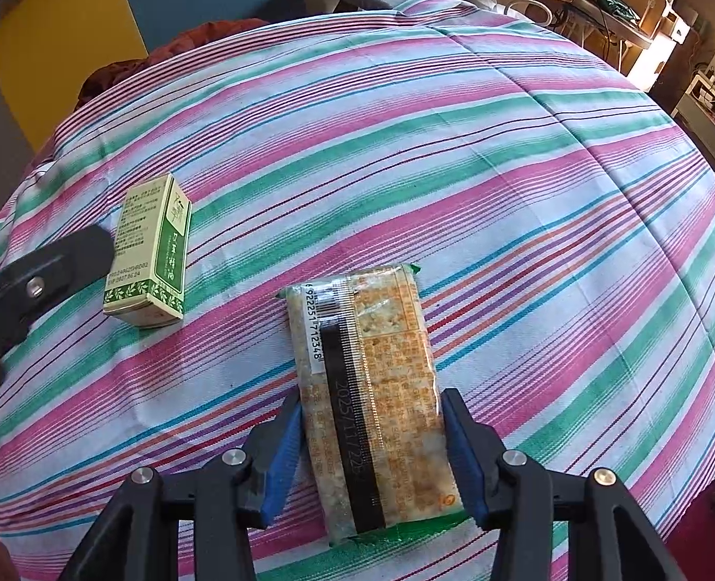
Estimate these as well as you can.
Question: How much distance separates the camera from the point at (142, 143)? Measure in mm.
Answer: Roughly 199 millimeters from the viewpoint.

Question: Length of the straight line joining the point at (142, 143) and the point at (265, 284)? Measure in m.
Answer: Looks like 0.185 meters.

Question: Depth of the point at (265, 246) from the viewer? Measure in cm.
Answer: Maybe 15.5 centimeters.

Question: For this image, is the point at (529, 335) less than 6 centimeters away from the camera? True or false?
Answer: false

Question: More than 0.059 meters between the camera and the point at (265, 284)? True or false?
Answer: true

